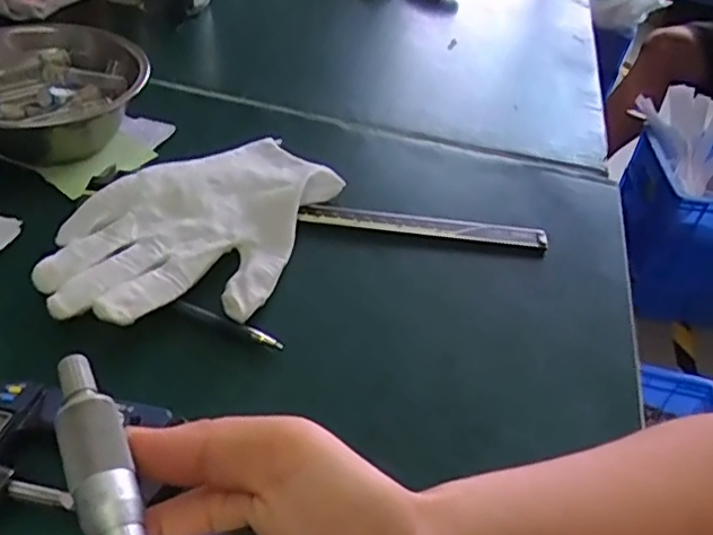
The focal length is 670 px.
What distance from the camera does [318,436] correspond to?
0.201 meters

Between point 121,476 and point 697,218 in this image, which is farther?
point 697,218

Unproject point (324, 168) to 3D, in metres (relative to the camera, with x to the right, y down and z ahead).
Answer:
(-0.020, -0.061, 0.416)

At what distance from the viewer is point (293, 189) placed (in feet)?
1.277

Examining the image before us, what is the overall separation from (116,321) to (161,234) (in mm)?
65

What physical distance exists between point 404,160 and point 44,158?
234 mm

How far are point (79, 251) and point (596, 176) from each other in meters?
0.341

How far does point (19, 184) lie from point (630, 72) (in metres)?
1.255

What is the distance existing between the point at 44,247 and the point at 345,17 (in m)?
0.464

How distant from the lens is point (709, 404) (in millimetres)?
1036

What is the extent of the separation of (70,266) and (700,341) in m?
1.349

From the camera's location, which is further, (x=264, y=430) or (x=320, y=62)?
(x=320, y=62)

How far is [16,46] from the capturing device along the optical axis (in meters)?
0.419

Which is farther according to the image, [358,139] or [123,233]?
[358,139]

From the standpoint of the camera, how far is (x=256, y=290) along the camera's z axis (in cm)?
34.9

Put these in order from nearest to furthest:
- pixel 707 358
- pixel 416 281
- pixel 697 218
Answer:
pixel 416 281 < pixel 697 218 < pixel 707 358

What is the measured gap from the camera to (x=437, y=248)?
16.00 inches

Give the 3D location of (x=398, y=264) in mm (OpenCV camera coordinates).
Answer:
(25, -2, 398)

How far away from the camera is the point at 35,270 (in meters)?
0.340

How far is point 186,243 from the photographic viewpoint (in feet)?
1.186

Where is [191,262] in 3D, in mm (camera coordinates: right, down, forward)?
(-86, -3, 352)

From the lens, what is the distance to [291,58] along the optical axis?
83.1 cm

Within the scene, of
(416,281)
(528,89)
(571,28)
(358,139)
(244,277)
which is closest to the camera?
(244,277)
